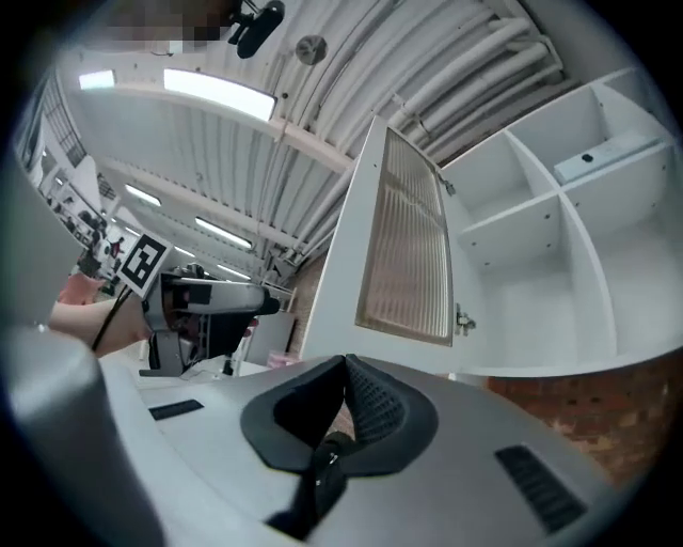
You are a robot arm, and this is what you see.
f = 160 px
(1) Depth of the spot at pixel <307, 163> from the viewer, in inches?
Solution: 65.5 in
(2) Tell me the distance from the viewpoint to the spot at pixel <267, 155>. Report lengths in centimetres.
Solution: 163.1 cm
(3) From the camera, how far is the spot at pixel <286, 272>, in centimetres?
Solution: 400.9 cm
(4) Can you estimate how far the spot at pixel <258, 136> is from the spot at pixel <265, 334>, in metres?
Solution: 2.677 m
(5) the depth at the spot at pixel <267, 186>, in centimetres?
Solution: 208.5 cm
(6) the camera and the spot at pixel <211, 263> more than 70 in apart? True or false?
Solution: True
